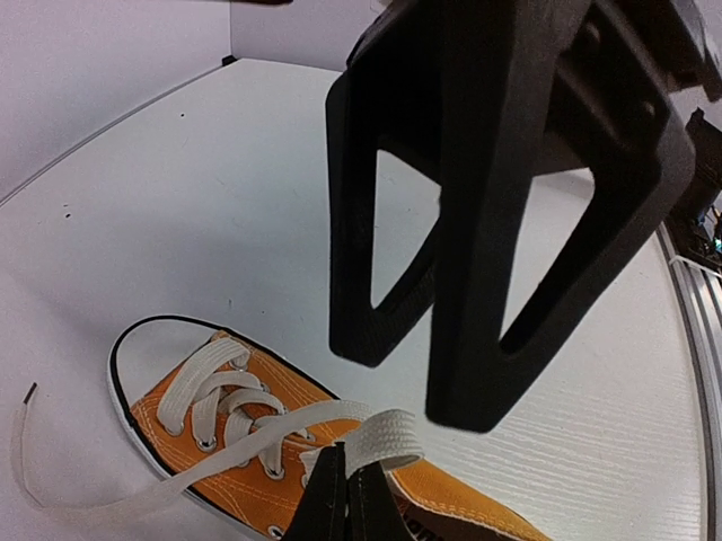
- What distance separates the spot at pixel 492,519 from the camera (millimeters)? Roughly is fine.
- The depth is 119 mm.
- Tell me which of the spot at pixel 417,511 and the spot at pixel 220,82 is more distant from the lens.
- The spot at pixel 220,82 is further.
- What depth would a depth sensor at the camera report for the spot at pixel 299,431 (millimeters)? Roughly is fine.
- Its depth is about 141 mm.
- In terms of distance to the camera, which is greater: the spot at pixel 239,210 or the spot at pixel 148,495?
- The spot at pixel 239,210, it's more distant.
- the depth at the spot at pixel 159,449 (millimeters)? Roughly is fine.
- The depth is 145 mm.
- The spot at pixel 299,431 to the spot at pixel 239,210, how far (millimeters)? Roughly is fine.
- The distance is about 224 mm.
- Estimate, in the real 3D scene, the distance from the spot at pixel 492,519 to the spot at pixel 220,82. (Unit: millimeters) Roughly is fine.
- Estimated: 628 mm.
